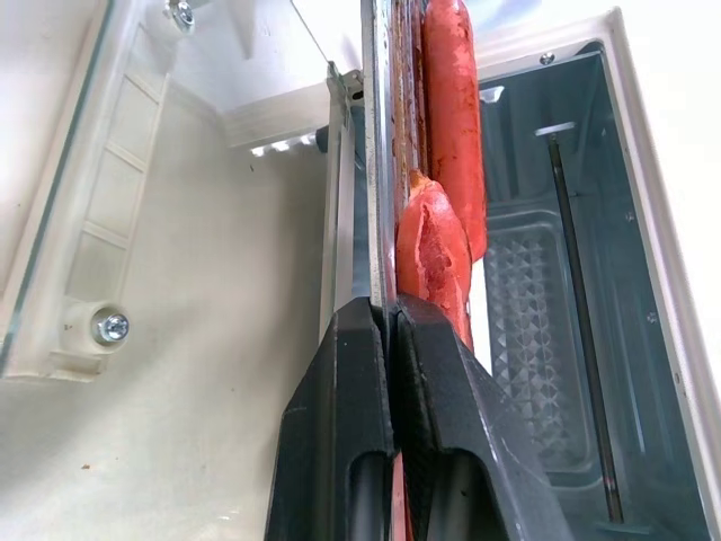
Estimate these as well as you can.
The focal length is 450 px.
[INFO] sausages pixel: (451, 113)
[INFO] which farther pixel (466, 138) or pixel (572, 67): pixel (572, 67)
